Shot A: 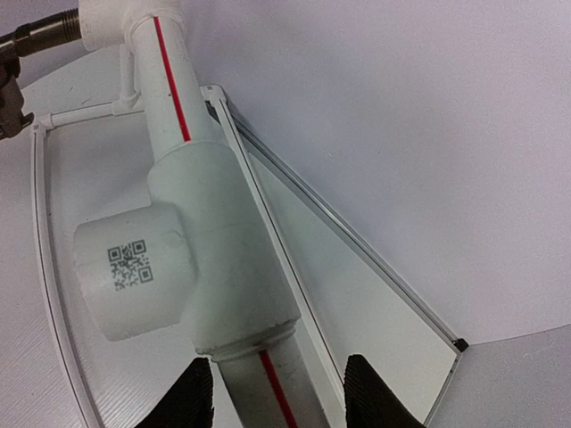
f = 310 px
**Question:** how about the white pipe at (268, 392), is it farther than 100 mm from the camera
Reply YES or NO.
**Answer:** NO

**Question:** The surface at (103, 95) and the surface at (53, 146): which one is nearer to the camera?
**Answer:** The surface at (53, 146)

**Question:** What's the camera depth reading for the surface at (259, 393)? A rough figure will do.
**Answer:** 74 mm

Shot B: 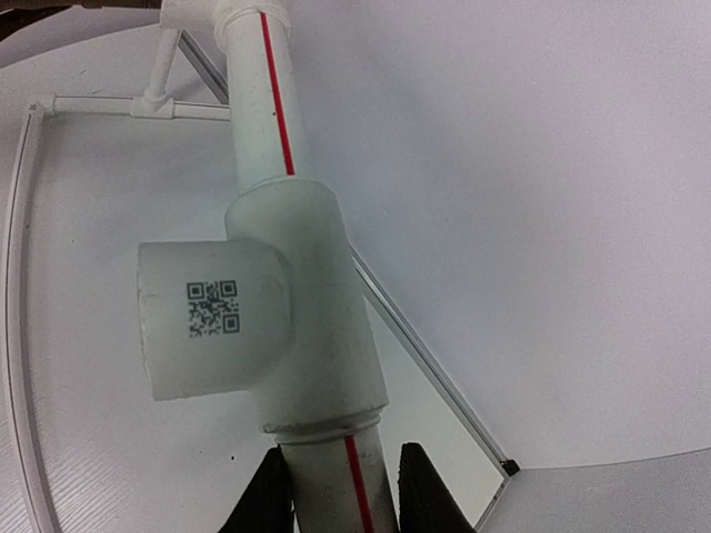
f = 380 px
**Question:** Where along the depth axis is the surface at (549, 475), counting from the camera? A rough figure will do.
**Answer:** 549 mm

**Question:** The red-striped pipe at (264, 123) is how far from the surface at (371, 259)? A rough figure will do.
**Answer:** 521 mm

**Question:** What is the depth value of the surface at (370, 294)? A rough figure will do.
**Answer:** 611 mm

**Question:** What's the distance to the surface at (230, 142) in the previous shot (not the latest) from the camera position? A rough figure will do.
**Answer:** 583 mm

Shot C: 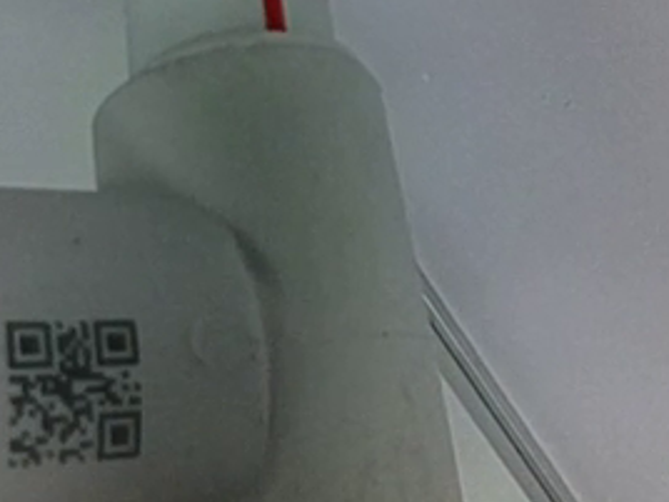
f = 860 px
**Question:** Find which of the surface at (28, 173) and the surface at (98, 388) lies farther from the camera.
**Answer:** The surface at (28, 173)

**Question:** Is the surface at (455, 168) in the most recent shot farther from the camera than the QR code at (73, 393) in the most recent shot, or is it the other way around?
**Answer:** The surface at (455, 168) in the most recent shot

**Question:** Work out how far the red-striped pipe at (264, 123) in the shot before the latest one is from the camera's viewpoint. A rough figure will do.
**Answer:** 111 mm

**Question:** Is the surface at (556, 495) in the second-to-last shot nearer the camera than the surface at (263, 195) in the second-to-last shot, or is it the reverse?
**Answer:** The surface at (263, 195) in the second-to-last shot

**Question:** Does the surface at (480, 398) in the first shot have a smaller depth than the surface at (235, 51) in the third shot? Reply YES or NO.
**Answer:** NO

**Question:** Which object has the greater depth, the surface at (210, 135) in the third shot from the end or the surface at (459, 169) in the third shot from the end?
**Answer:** The surface at (459, 169) in the third shot from the end

